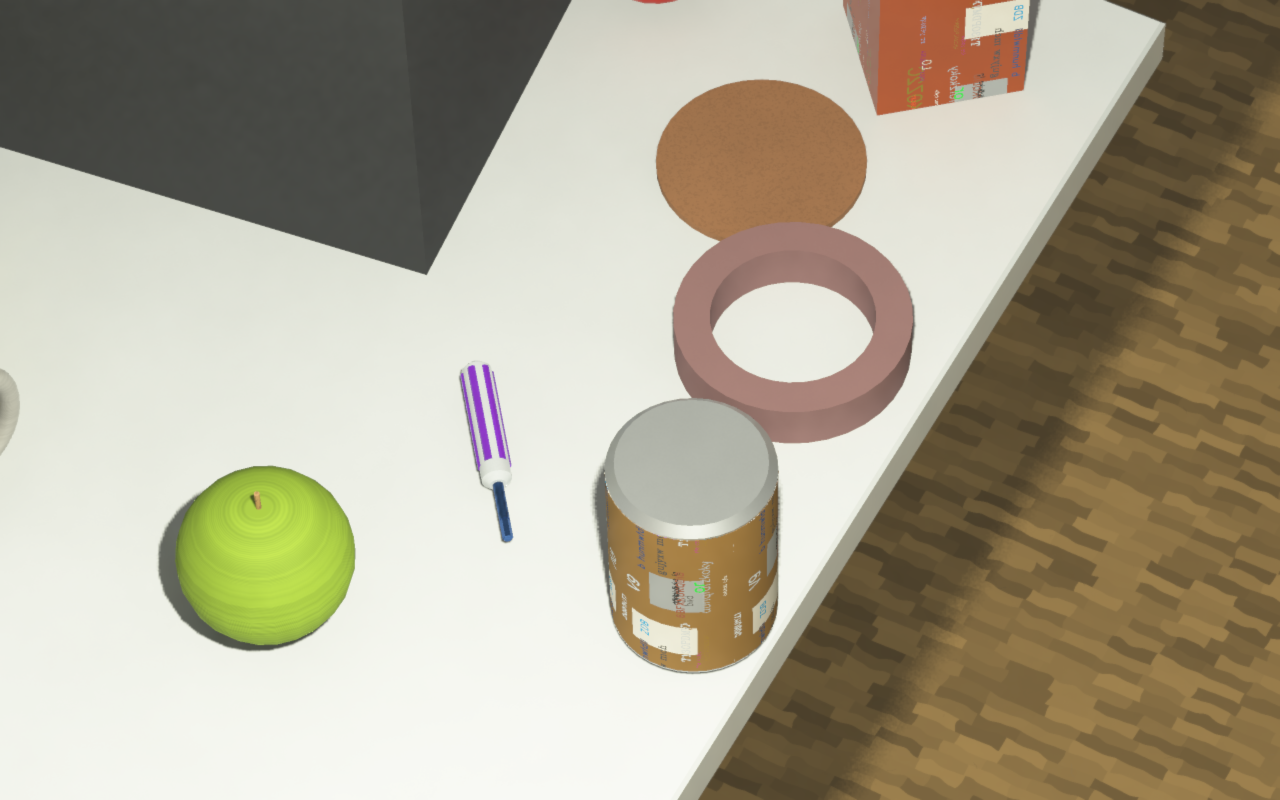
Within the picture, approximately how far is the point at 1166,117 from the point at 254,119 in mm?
1386

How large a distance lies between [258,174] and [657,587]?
1.031 ft

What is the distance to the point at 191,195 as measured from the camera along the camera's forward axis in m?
2.284

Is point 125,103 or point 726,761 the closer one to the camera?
point 125,103

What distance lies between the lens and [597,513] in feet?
7.148

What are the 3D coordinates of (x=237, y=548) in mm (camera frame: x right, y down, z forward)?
(-173, 64, 2088)

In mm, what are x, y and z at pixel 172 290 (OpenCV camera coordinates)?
(-218, -51, 2259)

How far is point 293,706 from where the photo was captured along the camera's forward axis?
212.0cm

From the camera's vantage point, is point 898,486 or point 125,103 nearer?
point 125,103

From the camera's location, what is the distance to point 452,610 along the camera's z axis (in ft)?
7.050

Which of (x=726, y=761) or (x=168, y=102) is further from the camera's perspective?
(x=726, y=761)

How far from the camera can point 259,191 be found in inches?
88.97

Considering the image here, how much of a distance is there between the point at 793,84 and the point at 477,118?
16.0 cm

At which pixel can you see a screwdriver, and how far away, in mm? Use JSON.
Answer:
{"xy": [488, 435], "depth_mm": 2188}

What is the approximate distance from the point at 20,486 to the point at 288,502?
160 mm

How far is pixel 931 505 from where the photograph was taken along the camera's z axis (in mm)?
3286

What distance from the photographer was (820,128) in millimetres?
2304

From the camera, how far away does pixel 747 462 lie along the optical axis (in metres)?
2.058
